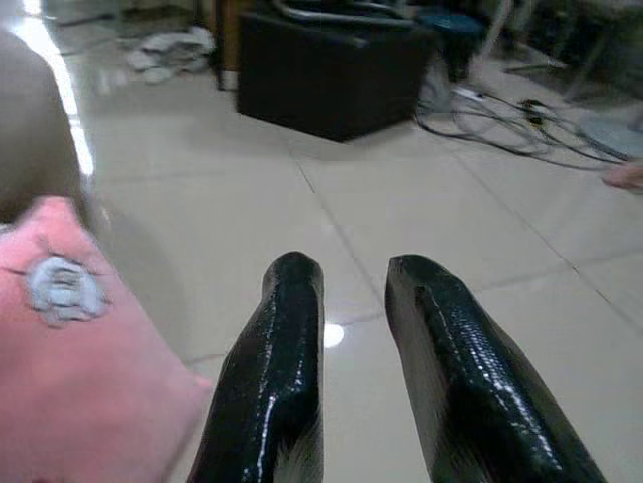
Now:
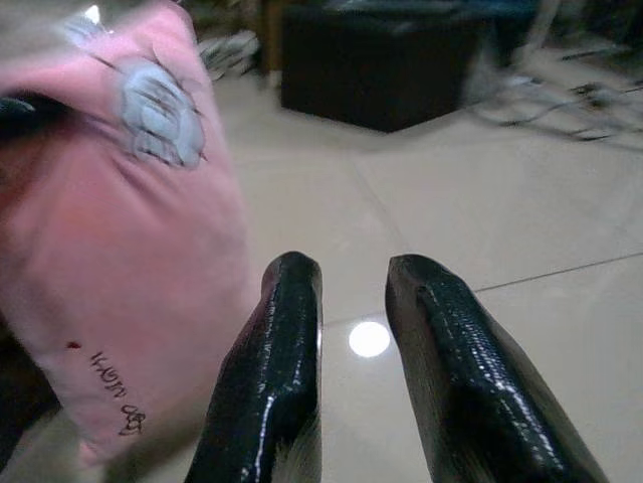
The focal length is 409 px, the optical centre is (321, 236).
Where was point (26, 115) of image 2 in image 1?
out of view
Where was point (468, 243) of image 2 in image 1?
hidden
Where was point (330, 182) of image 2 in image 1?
[285, 192]
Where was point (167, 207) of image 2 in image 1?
moved
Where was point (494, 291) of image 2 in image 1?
hidden
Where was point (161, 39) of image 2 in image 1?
moved
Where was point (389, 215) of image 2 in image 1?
[341, 227]
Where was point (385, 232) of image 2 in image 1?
[337, 244]
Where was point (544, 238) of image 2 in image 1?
[481, 251]
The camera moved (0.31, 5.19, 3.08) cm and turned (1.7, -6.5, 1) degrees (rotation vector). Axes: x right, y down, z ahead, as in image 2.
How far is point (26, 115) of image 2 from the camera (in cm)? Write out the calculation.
In image 1: out of view, so can't triangulate
Depth ≈ 25.8 cm
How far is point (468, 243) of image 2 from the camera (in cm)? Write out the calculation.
In image 1: hidden, so can't triangulate
Depth ≈ 85.8 cm
